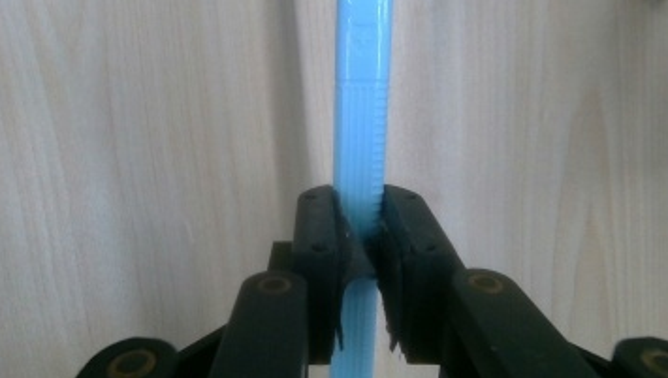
Q1. Depth reading at the long blue shaft at 362,79, in mm? Roughly is fine.
A1. That's 87 millimeters.

Q2. If you stretched a string from the spot at 104,345 straight to the long blue shaft at 362,79, how long would it be, in mm? Roughly is fine.
A2. It's about 147 millimeters.

Q3. i need the depth for the spot at 525,55
Measure in mm. Roughly is fine.
A3. It's roughly 159 millimeters from the lens.

